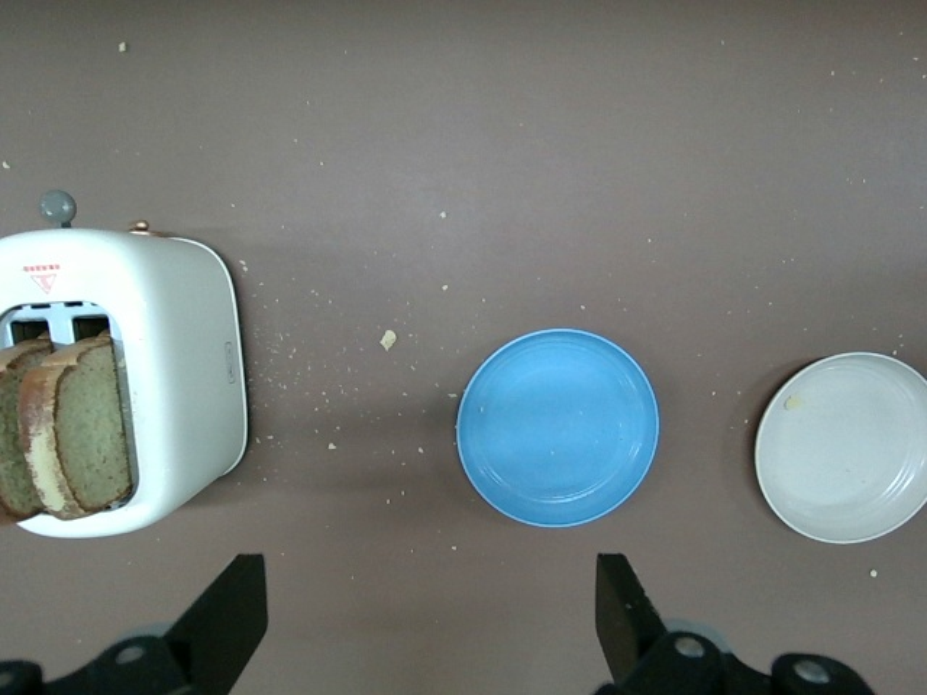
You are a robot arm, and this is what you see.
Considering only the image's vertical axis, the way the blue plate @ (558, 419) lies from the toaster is down.
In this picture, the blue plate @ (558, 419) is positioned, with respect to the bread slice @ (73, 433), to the right.
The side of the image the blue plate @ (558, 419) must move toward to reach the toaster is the left.
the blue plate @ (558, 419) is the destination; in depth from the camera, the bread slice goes farther
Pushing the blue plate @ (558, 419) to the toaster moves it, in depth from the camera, closer
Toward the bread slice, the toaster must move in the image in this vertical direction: down.
